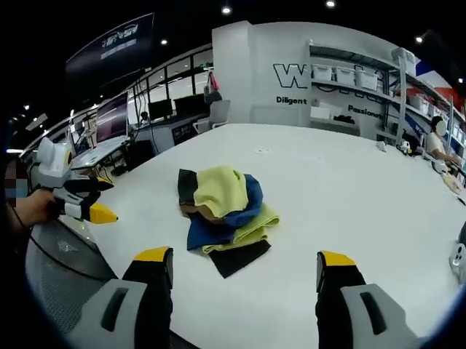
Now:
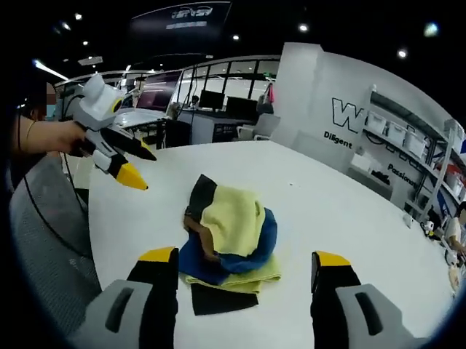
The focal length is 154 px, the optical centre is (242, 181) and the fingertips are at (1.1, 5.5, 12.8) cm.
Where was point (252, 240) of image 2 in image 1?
[242, 197]
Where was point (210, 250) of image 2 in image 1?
[212, 217]
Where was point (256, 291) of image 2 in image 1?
[264, 236]
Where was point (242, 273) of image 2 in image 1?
[245, 224]
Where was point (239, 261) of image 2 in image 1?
[238, 213]
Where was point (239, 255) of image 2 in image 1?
[236, 211]
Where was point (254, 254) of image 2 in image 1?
[248, 206]
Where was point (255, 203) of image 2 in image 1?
[234, 171]
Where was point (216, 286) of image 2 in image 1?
[230, 246]
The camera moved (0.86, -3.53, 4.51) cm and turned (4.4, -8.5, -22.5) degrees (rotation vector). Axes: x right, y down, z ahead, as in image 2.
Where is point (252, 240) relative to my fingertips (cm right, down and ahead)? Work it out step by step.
In image 1: (242, 197)
Lens distortion: too large to triangulate
Depth ≈ 21.6 cm
Right of the camera ≈ 1.5 cm
Down from the camera ≈ 8.7 cm
From the fingertips = (right, down, depth) − fingertips = (1.5, 8.7, 21.6) − (1.1, 5.5, 12.8) = (0.4, 3.2, 8.8) cm
Between the fingers? no
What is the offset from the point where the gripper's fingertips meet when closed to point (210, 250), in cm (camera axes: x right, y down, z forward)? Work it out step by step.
In image 1: (212, 217)
Lens distortion: too large to triangulate
Depth ≈ 19.7 cm
Right of the camera ≈ -4.5 cm
Down from the camera ≈ 9.6 cm
From the fingertips = (right, down, depth) − fingertips = (-4.5, 9.6, 19.7) − (1.1, 5.5, 12.8) = (-5.6, 4.1, 6.9) cm
Between the fingers? no
